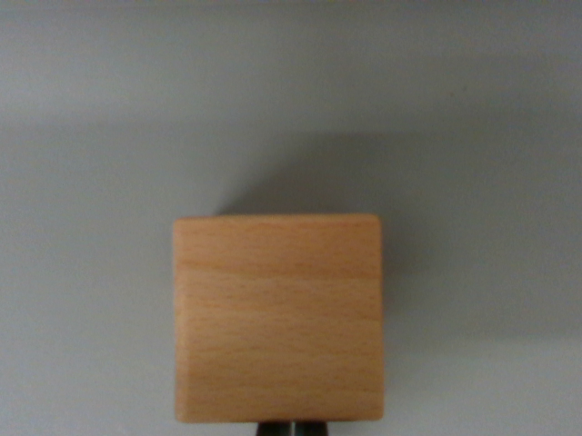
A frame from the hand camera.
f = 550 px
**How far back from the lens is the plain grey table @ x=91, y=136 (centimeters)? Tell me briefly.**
It's about 15.7 centimetres away.

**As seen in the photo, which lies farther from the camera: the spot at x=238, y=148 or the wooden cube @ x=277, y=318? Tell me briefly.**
My answer is the spot at x=238, y=148.

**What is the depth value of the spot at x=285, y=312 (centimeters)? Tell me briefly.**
Depth: 11.8 centimetres.

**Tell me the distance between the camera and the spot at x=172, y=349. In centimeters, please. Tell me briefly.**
It's about 15.9 centimetres away.

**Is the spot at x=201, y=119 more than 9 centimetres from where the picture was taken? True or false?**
True.

